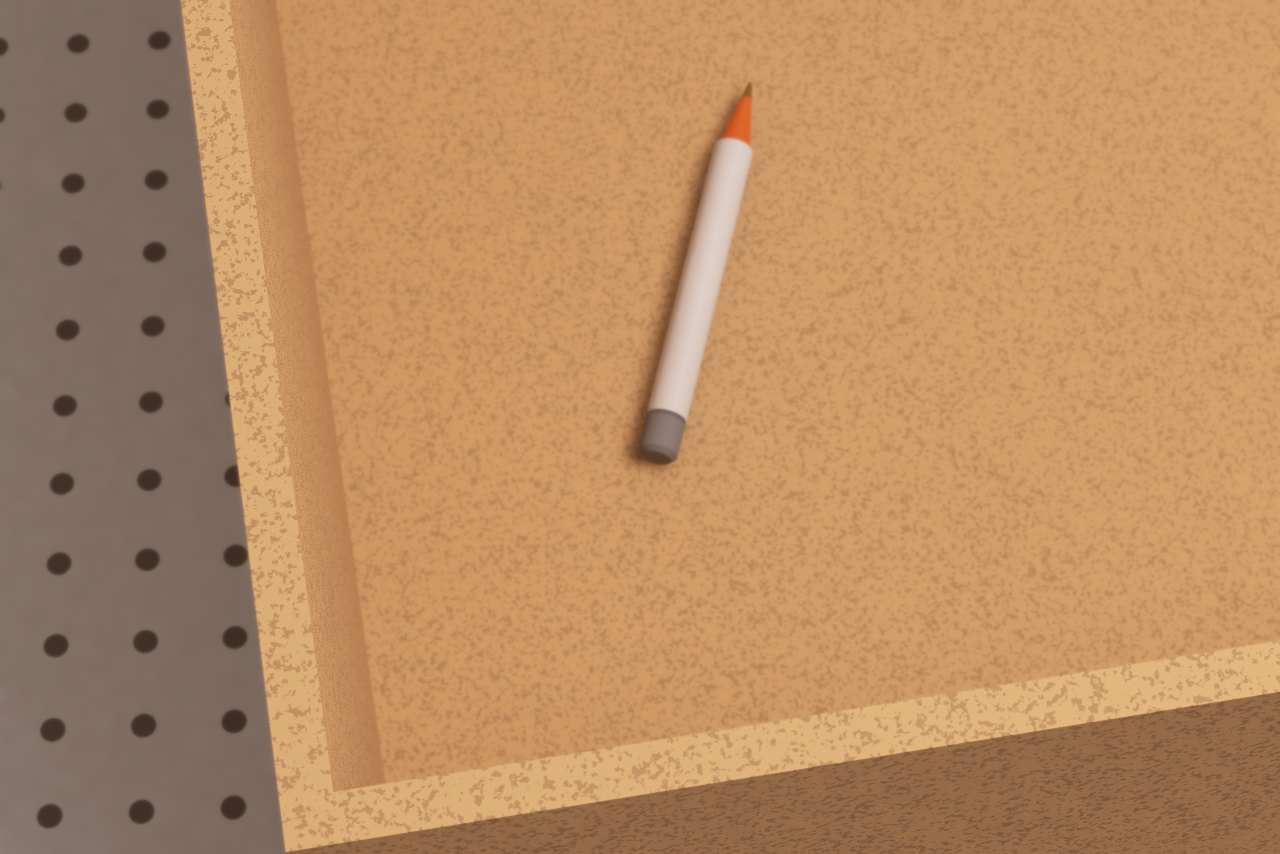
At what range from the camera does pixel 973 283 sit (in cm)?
61.6

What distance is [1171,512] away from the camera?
594mm

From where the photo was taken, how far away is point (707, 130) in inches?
24.88

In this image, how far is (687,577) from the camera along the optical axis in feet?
1.927

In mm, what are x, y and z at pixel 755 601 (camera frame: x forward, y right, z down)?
(585, 22, 34)

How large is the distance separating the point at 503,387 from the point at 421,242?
0.124ft

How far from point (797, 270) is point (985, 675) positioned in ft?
0.312

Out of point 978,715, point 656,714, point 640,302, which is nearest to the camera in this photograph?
point 978,715

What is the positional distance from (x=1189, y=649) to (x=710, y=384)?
0.355 ft

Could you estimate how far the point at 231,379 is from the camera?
0.363m

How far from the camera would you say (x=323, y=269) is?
0.617 metres

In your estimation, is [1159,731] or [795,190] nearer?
[1159,731]

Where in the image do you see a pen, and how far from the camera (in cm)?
(698,289), 60.6 cm

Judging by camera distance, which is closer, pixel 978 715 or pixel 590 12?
pixel 978 715

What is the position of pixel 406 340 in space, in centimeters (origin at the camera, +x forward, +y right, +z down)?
(61.0, -4.7, -1.8)

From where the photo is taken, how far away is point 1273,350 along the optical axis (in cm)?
60.9

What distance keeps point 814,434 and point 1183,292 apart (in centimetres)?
8.3

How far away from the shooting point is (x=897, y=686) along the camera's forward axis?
0.577 metres
